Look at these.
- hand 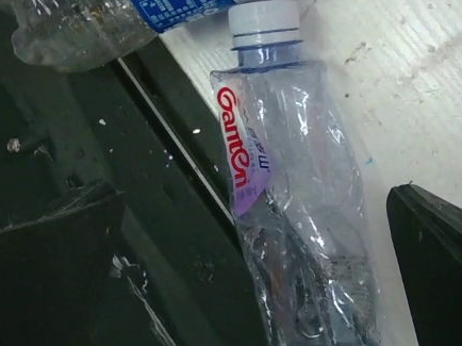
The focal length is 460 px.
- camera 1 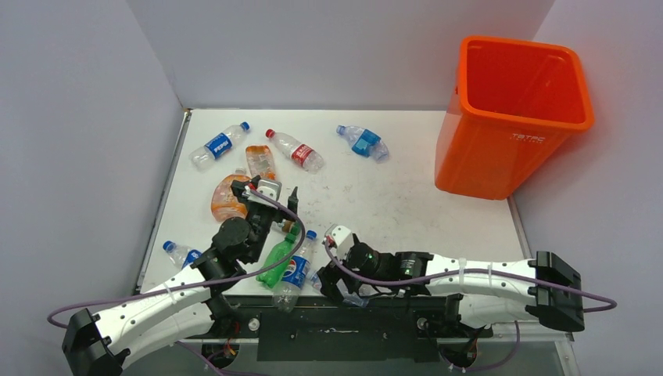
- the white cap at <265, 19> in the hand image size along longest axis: 3 centimeters
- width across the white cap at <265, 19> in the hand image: 2 centimeters
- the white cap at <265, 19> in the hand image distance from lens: 20 centimeters
